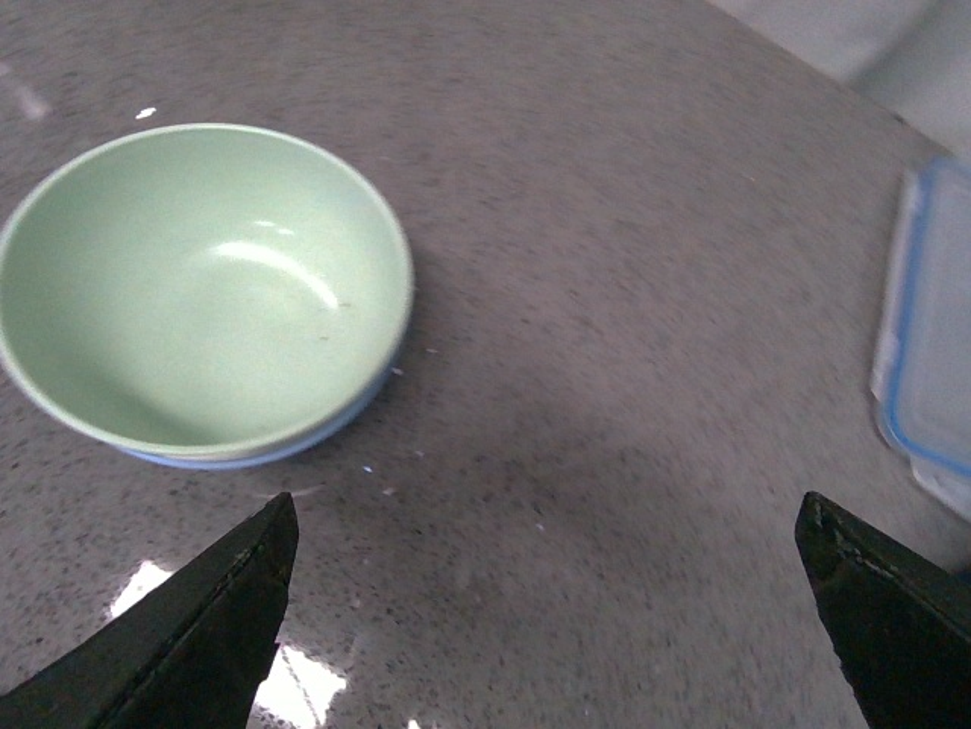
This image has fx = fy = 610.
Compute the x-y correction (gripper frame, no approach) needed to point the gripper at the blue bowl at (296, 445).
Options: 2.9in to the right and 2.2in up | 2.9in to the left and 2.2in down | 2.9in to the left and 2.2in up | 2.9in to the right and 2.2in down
2.9in to the left and 2.2in down
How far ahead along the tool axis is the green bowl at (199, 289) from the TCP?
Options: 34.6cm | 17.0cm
17.0cm
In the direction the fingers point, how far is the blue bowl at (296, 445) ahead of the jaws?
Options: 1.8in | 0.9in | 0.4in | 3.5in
3.5in
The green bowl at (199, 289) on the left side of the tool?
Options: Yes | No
Yes
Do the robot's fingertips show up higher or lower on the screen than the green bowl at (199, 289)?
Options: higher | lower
lower
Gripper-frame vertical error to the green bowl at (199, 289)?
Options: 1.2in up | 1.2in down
1.2in down
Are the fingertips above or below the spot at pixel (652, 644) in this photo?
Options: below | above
above
